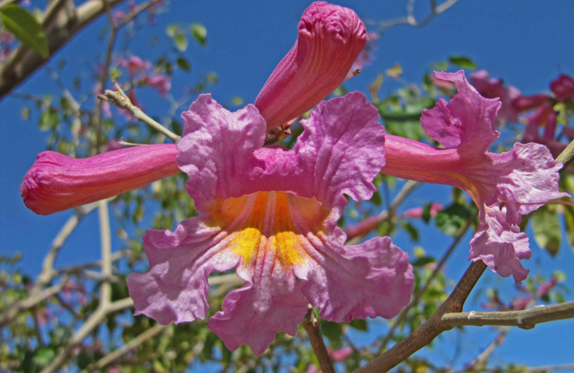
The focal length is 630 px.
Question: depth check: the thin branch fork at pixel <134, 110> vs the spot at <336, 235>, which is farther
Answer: thin branch fork at pixel <134, 110>

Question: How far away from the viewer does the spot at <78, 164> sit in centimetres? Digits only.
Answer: 13.5

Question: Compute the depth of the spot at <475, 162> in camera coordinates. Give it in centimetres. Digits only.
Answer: 13.1

